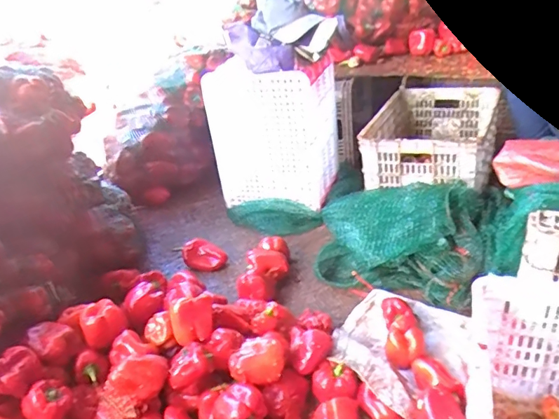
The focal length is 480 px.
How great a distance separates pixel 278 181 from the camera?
1.627 meters

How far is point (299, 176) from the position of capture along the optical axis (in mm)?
1616

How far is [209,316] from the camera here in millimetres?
1017

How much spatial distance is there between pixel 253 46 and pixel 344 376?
0.997 m

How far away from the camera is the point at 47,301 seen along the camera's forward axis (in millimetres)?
1163

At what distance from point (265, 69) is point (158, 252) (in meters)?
0.682

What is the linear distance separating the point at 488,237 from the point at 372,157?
0.416 m

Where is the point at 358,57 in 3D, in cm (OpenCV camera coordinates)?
(32.1, -62.4, 197.7)

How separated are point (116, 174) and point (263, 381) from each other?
1.106 metres

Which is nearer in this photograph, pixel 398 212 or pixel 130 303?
pixel 130 303

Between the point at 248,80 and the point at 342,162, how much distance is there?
56.2 centimetres

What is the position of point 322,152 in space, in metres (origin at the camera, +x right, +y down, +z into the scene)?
(0.151, -0.199, 1.679)

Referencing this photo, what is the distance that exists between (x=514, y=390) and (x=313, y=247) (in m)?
0.729

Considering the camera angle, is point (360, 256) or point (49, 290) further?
point (360, 256)

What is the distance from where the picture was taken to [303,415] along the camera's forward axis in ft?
3.157

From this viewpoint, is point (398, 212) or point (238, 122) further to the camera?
point (238, 122)

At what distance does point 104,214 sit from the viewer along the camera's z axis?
56.52 inches

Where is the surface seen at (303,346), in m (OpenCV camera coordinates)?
(0.050, 0.286, 1.008)

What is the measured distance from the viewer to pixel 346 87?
1.832m

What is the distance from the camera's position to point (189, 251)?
1.477 meters

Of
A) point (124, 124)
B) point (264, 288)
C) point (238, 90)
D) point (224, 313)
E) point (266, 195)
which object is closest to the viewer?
point (224, 313)

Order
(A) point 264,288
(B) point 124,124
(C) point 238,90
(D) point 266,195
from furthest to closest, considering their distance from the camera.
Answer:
(B) point 124,124 → (D) point 266,195 → (C) point 238,90 → (A) point 264,288

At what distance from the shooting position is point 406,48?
6.602ft
